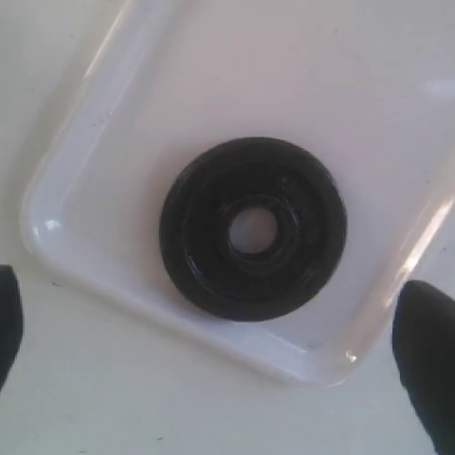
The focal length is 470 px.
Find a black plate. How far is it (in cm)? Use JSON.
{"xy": [200, 238], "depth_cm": 23.1}
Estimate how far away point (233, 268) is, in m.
0.235
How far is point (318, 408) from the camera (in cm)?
26.0
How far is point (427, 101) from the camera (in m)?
0.253
